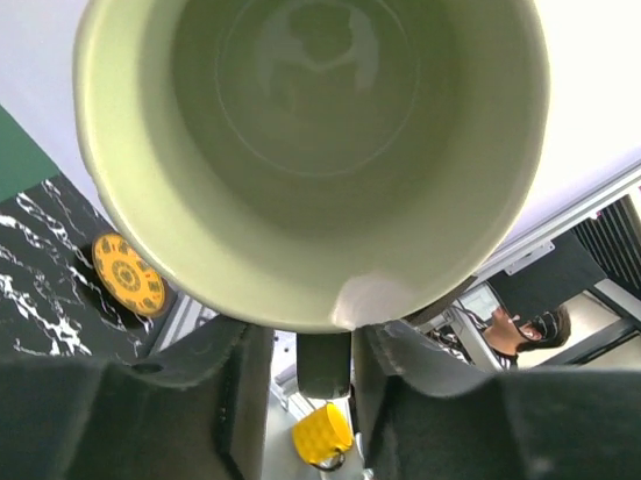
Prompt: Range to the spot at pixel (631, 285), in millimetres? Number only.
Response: 4441

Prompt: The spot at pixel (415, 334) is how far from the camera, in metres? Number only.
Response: 0.096

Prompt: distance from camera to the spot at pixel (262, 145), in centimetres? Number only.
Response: 13.5

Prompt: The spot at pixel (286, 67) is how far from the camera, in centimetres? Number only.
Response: 13.0

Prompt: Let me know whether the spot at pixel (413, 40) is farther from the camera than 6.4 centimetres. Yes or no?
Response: Yes.

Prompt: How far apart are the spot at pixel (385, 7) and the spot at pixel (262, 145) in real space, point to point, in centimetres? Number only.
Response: 5.1

